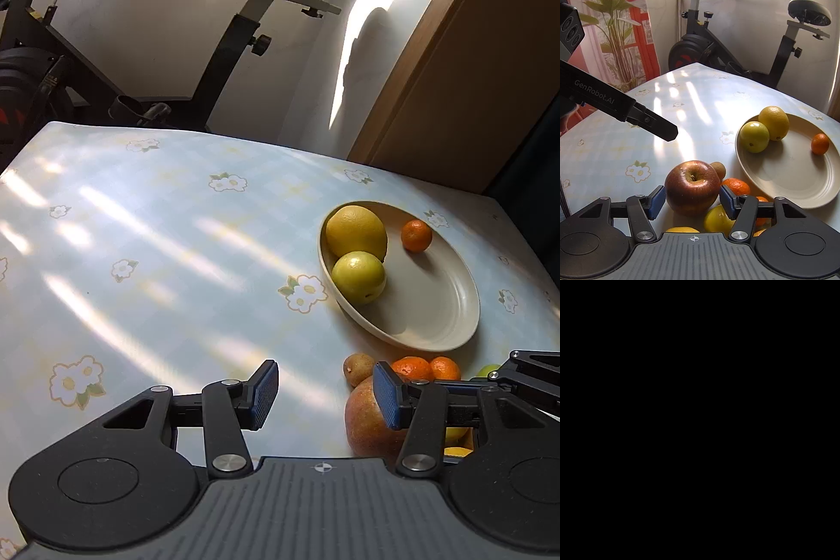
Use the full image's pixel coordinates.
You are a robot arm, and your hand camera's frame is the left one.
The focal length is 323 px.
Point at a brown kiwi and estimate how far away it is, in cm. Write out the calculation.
Location: (358, 369)
Opposite edges: (344, 377), (371, 356)
Size in the image = √((371 - 344)² + (377 - 356)²) = 34 px
True size ≈ 2.6 cm
Depth = focal length · true size / size in the image = 323 · 2.6 / 34 = 24.7 cm
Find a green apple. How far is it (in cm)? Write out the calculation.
Location: (359, 276)
Opposite edges: (341, 257), (378, 296)
Size in the image = √((378 - 341)² + (296 - 257)²) = 54 px
True size ≈ 4.7 cm
Depth = focal length · true size / size in the image = 323 · 4.7 / 54 = 28.1 cm
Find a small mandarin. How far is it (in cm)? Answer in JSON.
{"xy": [417, 235], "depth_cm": 36.3}
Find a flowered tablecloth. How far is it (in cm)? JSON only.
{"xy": [136, 259], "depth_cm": 24.1}
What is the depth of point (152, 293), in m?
0.230
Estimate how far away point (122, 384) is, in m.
0.181
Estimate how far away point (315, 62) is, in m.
0.782
